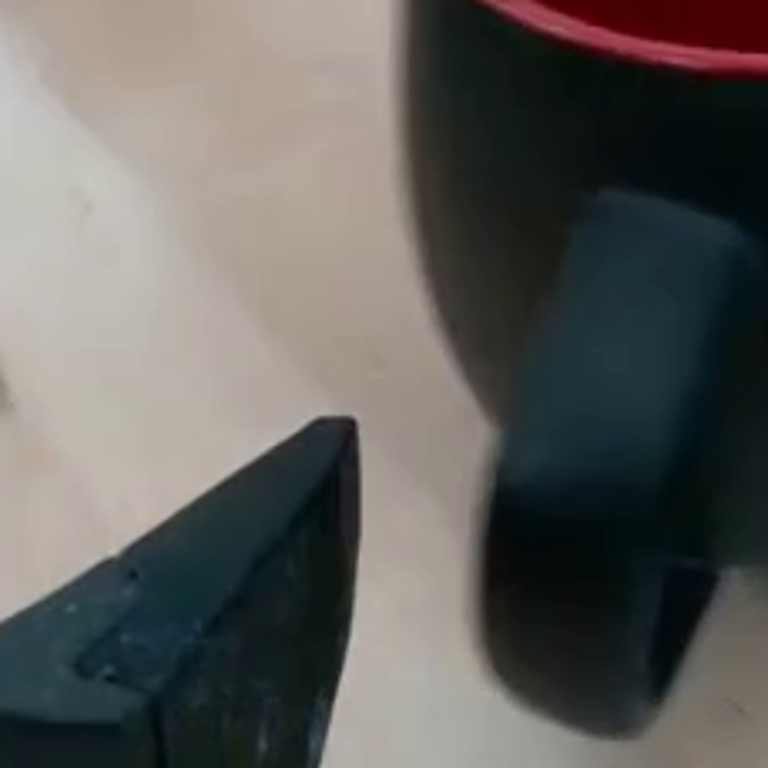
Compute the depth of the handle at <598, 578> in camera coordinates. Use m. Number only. 0.097
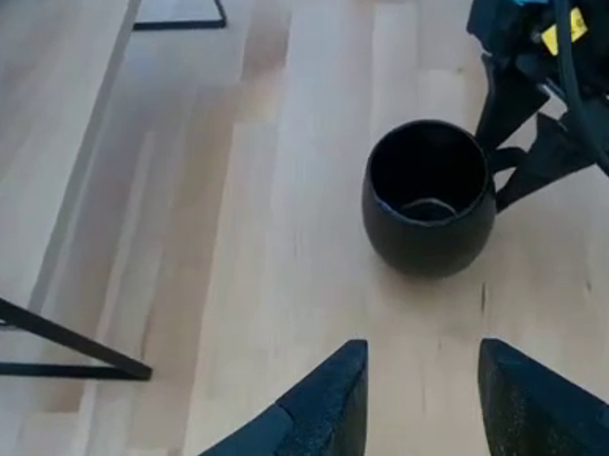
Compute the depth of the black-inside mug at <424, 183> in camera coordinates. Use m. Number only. 0.418
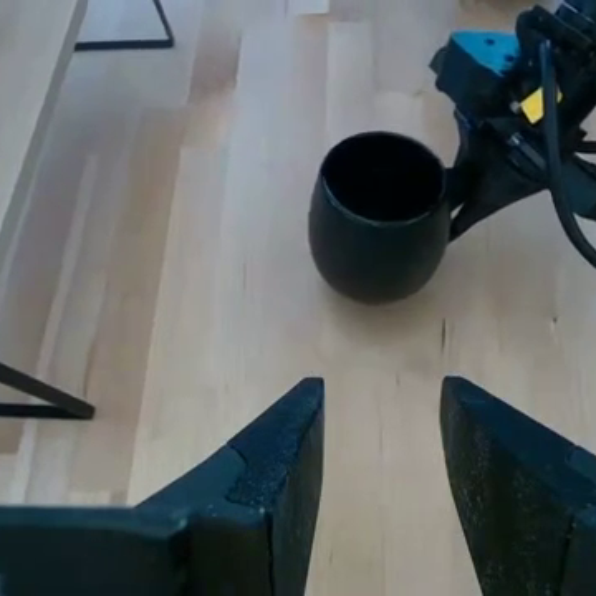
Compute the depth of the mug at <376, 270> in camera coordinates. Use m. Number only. 0.360
